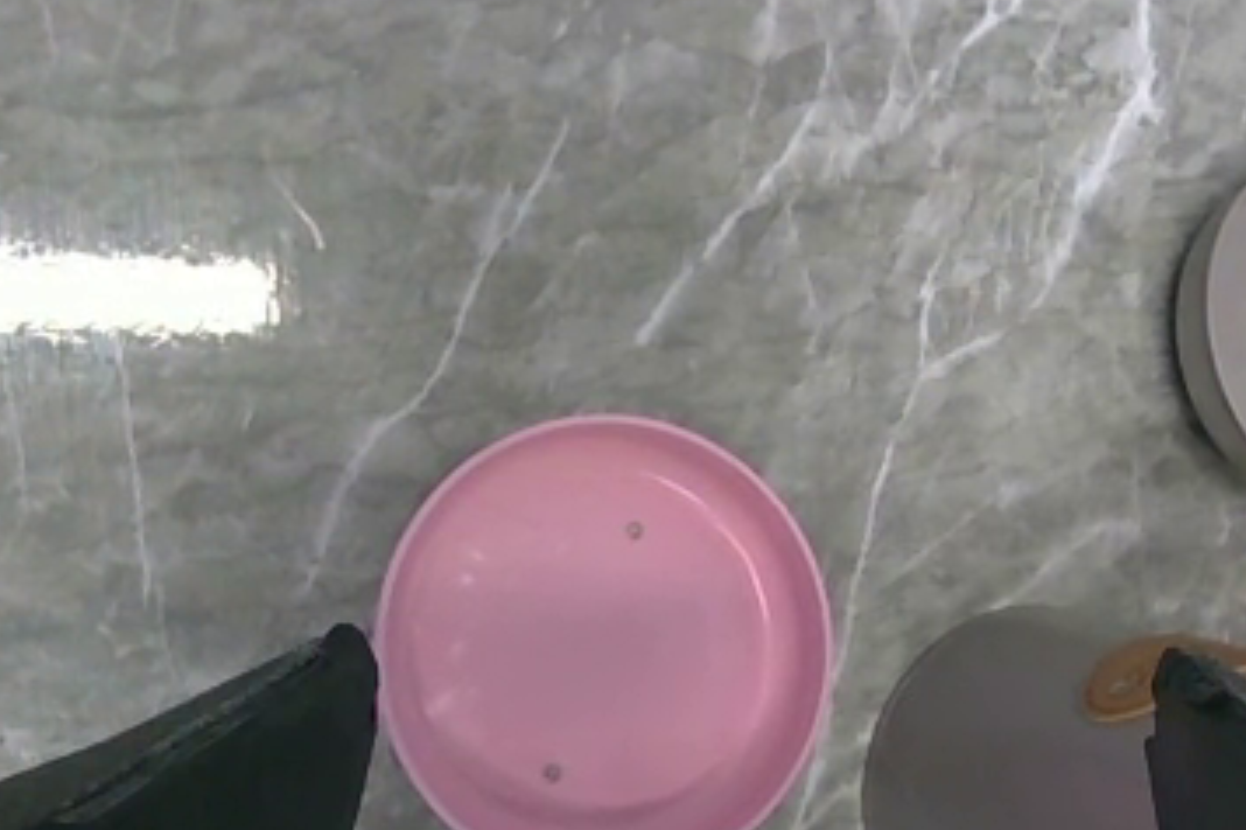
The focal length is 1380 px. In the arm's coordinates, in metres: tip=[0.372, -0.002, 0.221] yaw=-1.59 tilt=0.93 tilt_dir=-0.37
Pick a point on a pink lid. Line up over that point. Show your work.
Pink lid: at (600, 628)
Where the gripper would land: (448, 559)
Error right in the picture ≈ 0.037 m
Error up in the picture ≈ -0.018 m
Picture right, in the arm's axes = (cos(yaw), sin(yaw)) = (cos(-1.59), sin(-1.59)) = (-0.019, -1.000)
Picture up, in the arm's axes = (-sin(yaw), cos(yaw)) = (1.000, -0.019)
Move = error right · picture right + error up · picture up = 0.037 · (-0.019, -1.000) + (-0.018) · (1.000, -0.019) = (-0.019, -0.037) m
Goal = tip + move = (0.372, -0.002) + (-0.019, -0.037) = (0.353, -0.039) m
Distance to move = √((-0.019)² + (-0.037)²) = 0.042 m
Lined up before the move (within 0.02 m)? 0.042 ≥ 0.02, so no
